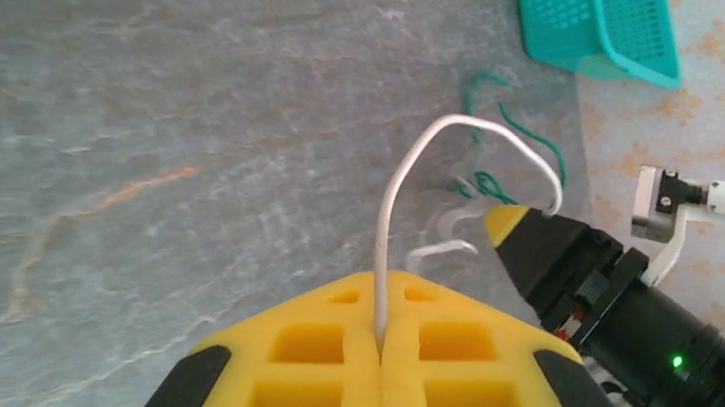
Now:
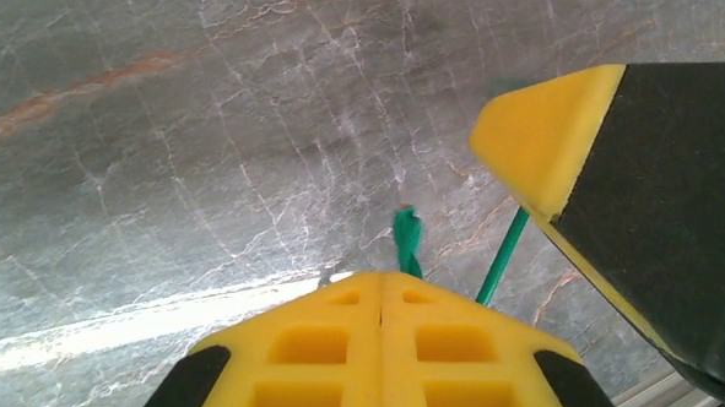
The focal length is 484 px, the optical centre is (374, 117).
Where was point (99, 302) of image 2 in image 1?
[145, 298]
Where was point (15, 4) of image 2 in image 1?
[127, 139]
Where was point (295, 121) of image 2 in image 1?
[251, 204]
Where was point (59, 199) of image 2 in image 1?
[133, 237]
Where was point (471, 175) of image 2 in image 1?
[347, 242]
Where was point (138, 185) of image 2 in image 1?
[171, 233]
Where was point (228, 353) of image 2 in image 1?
on the gripper
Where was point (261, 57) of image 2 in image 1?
[236, 169]
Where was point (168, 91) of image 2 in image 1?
[190, 184]
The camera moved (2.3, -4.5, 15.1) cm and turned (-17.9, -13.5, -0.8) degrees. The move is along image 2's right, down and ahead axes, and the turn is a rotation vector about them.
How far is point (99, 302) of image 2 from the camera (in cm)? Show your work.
Match in image 1: (145, 298)
Lens distortion: small
Without the rotation = (145, 298) rotated by (17.9, 13.5, 0.8) degrees = (281, 129)
Parallax in x = 281 - 99 = 182 px
Pixels from centre = 281 - 374 = -93 px
Depth = (focal length · move right - pixels from centre · move ahead) / parallax = (484 · 2.3 - (-93) · 15.1) / 182 = (1113.2 - (-1404.3)) / 182 = 2517.5 / 182 = 13.8 cm
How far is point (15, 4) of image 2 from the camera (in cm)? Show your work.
Match in image 1: (127, 139)
Lens distortion: small
Without the rotation = (127, 139) rotated by (17.9, 13.5, 0.8) degrees = (253, -14)
Parallax in x = 253 - 15 = 238 px
Pixels from centre = 253 - 374 = -121 px
Depth = (focal length · move right - pixels from centre · move ahead) / parallax = (484 · 2.3 - (-121) · 15.1) / 238 = (1113.2 - (-1827.1)) / 238 = 2940.3 / 238 = 12.4 cm
